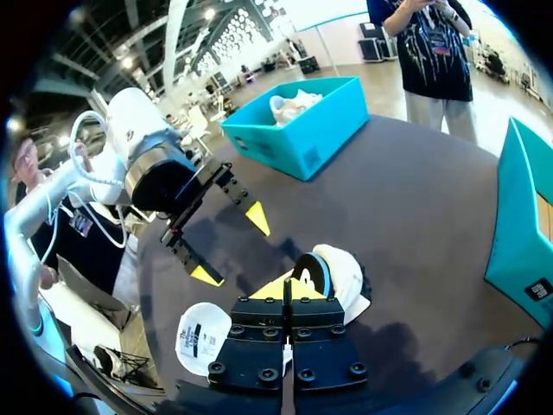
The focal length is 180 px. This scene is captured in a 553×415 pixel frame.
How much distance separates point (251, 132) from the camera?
0.400 meters

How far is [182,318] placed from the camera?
121 mm

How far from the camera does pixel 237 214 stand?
0.441 m

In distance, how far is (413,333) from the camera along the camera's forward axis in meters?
0.159

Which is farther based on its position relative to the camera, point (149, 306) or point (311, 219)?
point (149, 306)

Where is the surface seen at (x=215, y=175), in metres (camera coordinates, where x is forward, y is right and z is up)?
(0.193, -0.083, 0.042)

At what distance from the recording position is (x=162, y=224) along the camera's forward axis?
0.627 meters

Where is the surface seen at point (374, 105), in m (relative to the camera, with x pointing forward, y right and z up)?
(1.945, 1.155, 1.436)

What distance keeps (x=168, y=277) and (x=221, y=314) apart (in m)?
0.401

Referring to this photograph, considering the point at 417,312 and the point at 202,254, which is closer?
the point at 417,312

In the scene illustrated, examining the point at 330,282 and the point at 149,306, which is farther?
the point at 149,306

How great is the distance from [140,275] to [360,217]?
30.20 inches

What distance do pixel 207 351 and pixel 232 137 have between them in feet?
1.886

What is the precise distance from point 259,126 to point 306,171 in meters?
0.142

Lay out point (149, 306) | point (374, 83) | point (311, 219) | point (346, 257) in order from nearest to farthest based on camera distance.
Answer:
point (346, 257) → point (311, 219) → point (149, 306) → point (374, 83)

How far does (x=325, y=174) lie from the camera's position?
39.7cm

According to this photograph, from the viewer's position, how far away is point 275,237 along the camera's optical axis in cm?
35.1

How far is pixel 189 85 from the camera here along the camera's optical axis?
190.79 inches

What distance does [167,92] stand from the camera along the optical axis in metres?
4.512

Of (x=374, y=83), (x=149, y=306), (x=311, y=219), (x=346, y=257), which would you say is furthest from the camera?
(x=374, y=83)

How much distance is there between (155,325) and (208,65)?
25.303 feet

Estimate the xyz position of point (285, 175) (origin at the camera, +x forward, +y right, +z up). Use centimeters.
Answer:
(45.3, -0.8, 9.5)

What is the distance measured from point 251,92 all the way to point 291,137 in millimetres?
5593
